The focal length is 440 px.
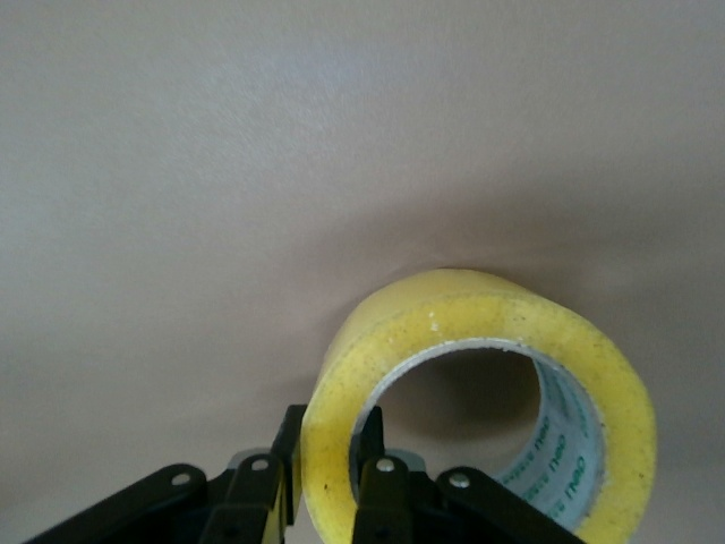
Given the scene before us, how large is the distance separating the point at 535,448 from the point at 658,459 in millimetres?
60

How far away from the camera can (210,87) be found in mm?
176

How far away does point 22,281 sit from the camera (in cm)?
20.9

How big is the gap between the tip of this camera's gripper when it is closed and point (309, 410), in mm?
37

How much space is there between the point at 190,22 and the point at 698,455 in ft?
0.90

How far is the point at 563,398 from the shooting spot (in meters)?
0.16

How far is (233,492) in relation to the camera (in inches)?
4.18

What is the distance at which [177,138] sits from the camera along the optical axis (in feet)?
0.60

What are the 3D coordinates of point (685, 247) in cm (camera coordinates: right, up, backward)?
(12.3, 1.0, -16.7)

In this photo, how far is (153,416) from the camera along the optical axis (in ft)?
0.71

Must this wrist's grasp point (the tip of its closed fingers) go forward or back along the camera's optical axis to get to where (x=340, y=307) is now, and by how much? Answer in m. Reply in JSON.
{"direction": "forward", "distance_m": 0.027}

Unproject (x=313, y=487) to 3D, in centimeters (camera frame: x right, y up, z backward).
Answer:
(-1.6, -6.5, -13.2)

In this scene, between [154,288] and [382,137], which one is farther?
[154,288]

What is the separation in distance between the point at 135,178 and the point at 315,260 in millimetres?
86

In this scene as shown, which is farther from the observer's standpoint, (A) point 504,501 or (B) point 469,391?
(B) point 469,391

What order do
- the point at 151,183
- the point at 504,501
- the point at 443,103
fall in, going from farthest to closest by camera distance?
1. the point at 151,183
2. the point at 443,103
3. the point at 504,501

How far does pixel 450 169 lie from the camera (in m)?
0.17

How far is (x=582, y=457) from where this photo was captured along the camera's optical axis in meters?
0.14

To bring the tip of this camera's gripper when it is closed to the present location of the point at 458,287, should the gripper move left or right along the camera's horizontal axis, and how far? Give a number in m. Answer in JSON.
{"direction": "right", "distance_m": 0.039}

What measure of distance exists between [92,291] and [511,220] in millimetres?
192

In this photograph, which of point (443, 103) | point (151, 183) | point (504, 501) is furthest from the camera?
point (151, 183)

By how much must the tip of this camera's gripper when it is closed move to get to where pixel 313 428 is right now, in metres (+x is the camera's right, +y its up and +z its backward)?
(-0.005, 0.013, 0.033)

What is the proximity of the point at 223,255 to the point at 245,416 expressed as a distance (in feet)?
0.26

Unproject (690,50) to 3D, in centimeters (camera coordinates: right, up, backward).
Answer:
(11.4, 7.8, -15.2)

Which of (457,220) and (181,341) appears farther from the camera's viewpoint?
(181,341)

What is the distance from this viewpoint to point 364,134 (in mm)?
173

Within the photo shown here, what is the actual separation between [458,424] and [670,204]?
0.12 m
